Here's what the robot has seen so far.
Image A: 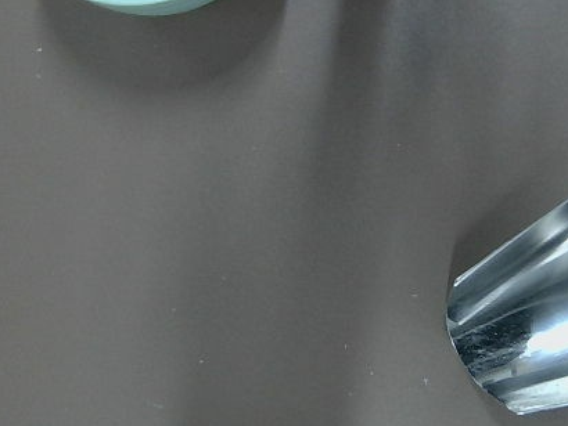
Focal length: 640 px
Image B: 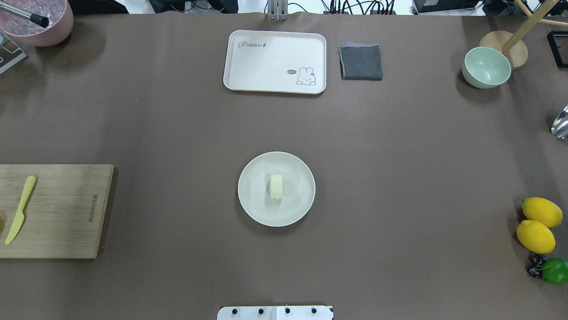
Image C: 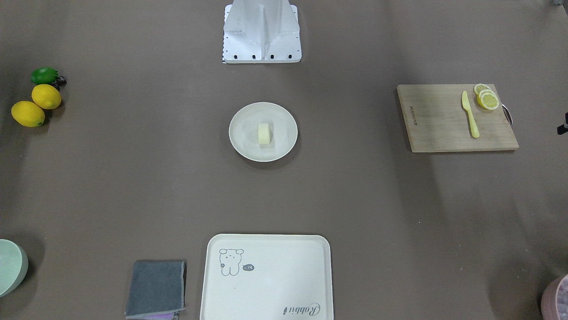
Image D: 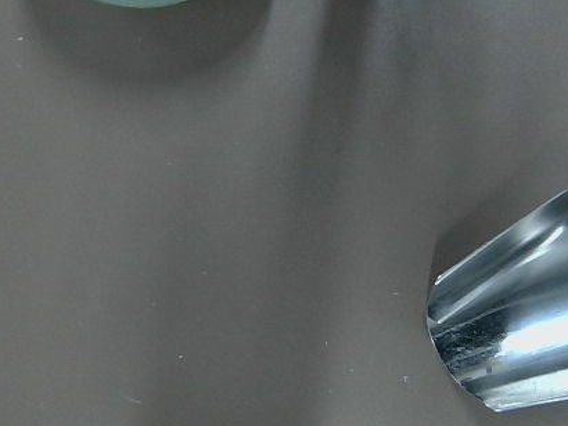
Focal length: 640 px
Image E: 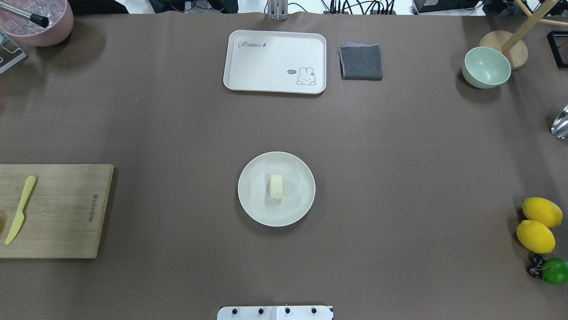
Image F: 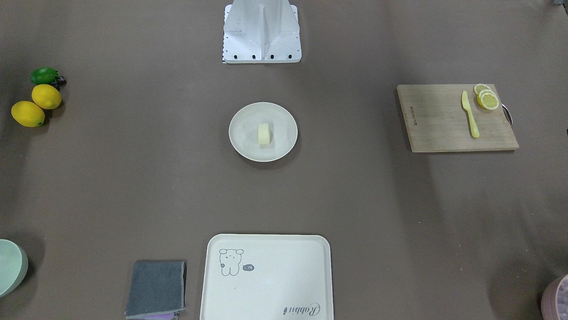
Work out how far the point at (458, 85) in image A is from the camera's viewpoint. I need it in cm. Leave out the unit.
32.2
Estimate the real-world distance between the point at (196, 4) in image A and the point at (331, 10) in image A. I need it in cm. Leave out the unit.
6.9
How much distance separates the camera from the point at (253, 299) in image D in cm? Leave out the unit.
32.8
